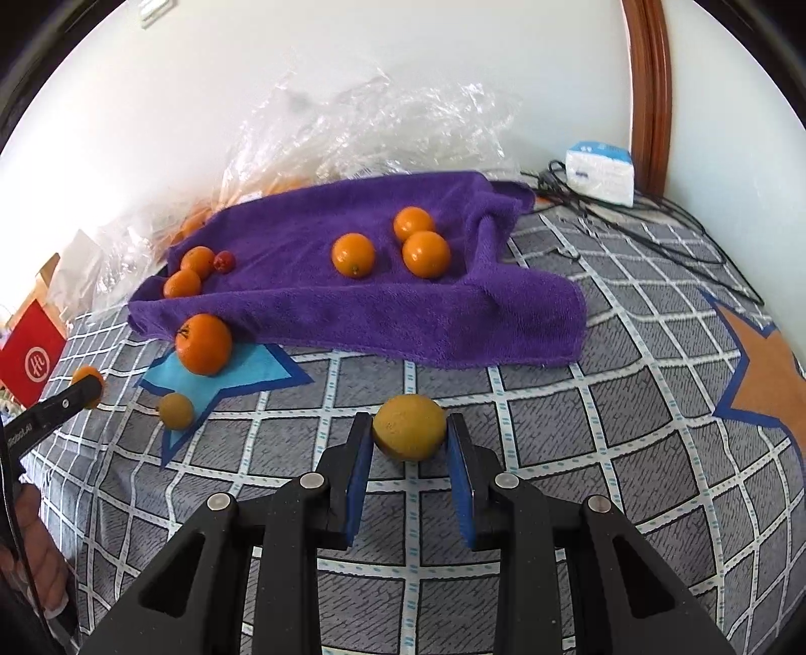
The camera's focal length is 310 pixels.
Suppose the image is cut in two down the middle and only the right piece is saved. Is the blue star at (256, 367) in the saved piece?
no

Sliding the blue star straight sideways in the image until it meets the dull brown-yellow round fruit at (409, 423), which direction would it travel: right or left?
right

If the lens is focused on the dull brown-yellow round fruit at (409, 423), should I tell the photographer to turn the focus farther or nearer to sharpen the blue star?
farther

Because of the small red fruit at (225, 260), which side of the frame is the risky lane, right or left?
left

Towing the dull brown-yellow round fruit at (409, 423) and the blue star away from the lens together, is the dull brown-yellow round fruit at (409, 423) the trailing one?
yes

If I put my fingers on the left side of the small red fruit at (225, 260), from the camera's view, are they between the small red fruit at (225, 260) and the dull brown-yellow round fruit at (409, 423)?
no

